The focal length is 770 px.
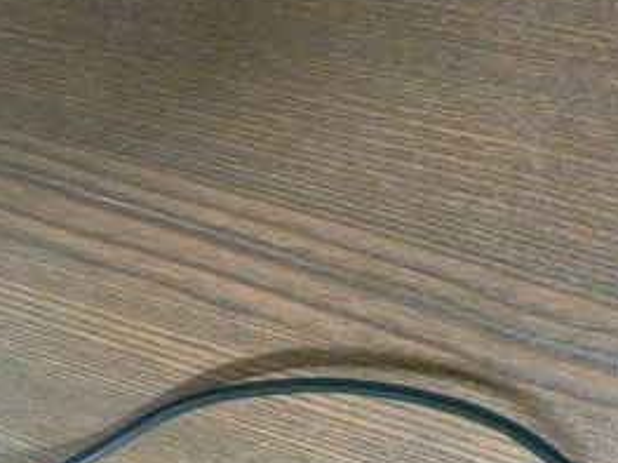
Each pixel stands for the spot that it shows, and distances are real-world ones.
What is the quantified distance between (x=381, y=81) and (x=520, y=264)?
0.236ft

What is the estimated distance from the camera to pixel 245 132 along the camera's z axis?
0.835ft

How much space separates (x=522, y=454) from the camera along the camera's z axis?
23.4cm

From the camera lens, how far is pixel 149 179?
0.841 ft

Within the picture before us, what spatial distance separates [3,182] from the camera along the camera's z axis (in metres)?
0.262

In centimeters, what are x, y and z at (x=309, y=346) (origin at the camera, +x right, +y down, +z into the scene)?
(-0.1, 3.7, 24.4)

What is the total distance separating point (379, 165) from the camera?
0.816 ft

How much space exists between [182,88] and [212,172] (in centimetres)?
3.2

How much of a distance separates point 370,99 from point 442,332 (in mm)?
77

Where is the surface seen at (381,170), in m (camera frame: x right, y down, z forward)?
(0.022, -0.019, 0.248)

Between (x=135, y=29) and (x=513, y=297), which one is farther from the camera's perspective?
(x=135, y=29)

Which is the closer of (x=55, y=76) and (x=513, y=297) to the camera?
(x=513, y=297)

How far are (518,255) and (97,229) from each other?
0.136 m

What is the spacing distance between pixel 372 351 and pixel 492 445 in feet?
0.145

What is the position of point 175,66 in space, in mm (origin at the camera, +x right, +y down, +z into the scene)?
(-47, -57, 260)

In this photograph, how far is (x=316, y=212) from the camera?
249mm

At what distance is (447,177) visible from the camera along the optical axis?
24.6cm

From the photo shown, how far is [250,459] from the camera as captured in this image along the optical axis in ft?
0.794

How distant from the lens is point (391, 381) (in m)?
0.240

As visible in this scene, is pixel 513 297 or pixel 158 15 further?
pixel 158 15

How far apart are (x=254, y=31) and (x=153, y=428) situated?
137mm
